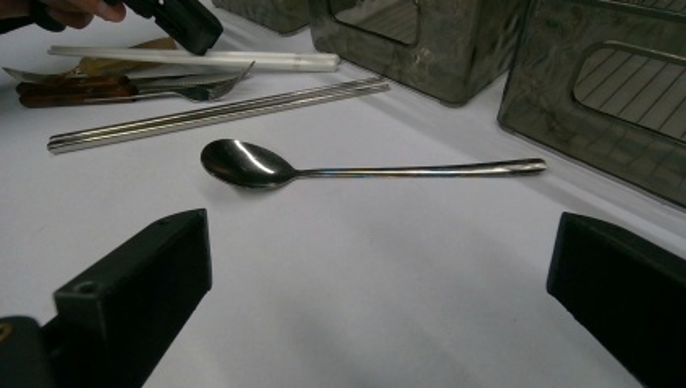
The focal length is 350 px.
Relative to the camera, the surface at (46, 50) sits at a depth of 368 millimeters.
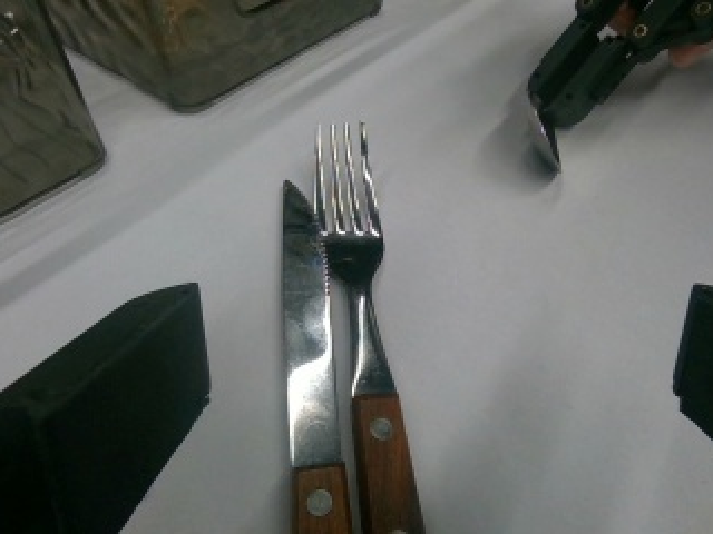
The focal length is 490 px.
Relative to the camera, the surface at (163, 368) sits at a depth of 80 millimeters.
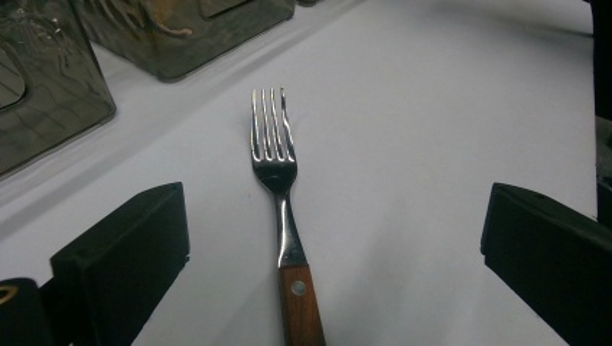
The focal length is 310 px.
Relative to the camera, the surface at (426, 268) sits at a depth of 147 millimeters.
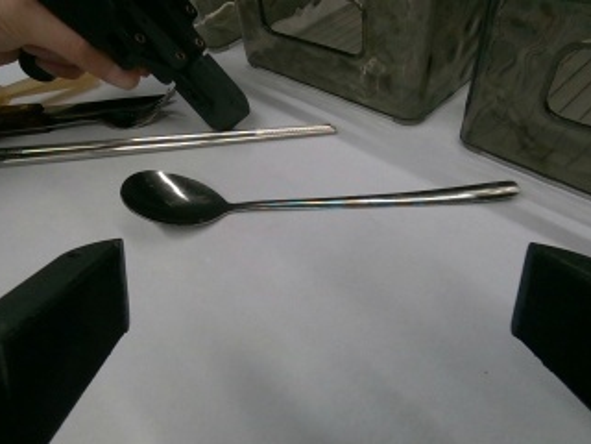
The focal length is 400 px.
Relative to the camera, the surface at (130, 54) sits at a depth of 204 millimeters.
